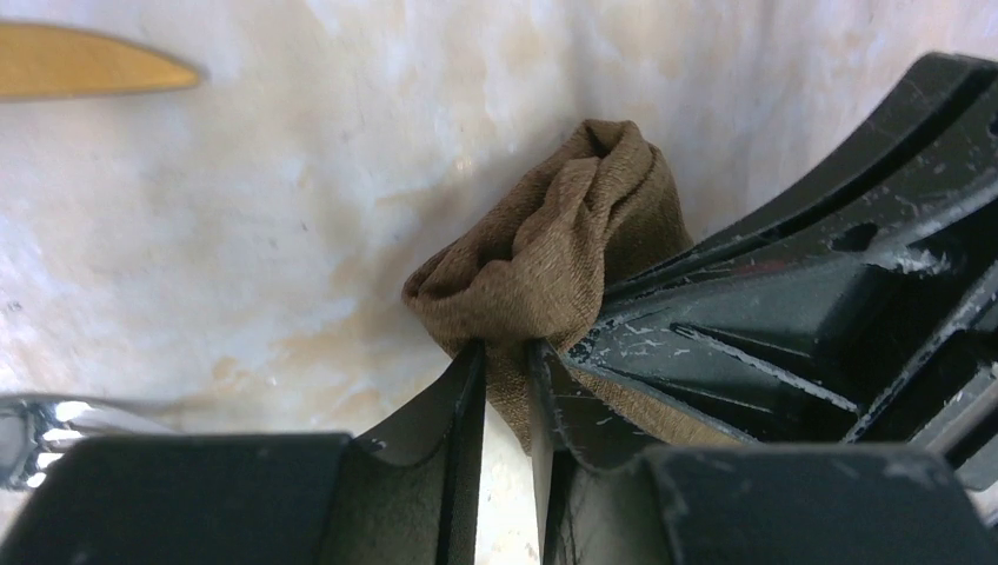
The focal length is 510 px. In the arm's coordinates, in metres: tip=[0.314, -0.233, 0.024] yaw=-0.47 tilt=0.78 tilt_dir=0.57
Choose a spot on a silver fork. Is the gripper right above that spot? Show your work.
Silver fork: pixel (46, 423)
Going straight down, the gripper lands at: (507, 348)
Gap right in the picture ≈ -0.110 m
Gap up in the picture ≈ -0.004 m
Picture right, in the arm's axes = (cos(yaw), sin(yaw)) = (cos(-0.47), sin(-0.47)) = (0.892, -0.453)
Picture up, in the arm's axes = (-sin(yaw), cos(yaw)) = (0.453, 0.892)
Move = gap right * picture right + gap up * picture up = -0.110 * (0.892, -0.453) + (-0.004) * (0.453, 0.892) = (-0.100, 0.046) m
New position = tip + move = (0.314, -0.233) + (-0.100, 0.046) = (0.214, -0.187) m
Length of the move = sqrt((-0.100)^2 + 0.046^2) = 0.110 m
Lined up (within 0.02 m)? 0.110 >= 0.02, so no
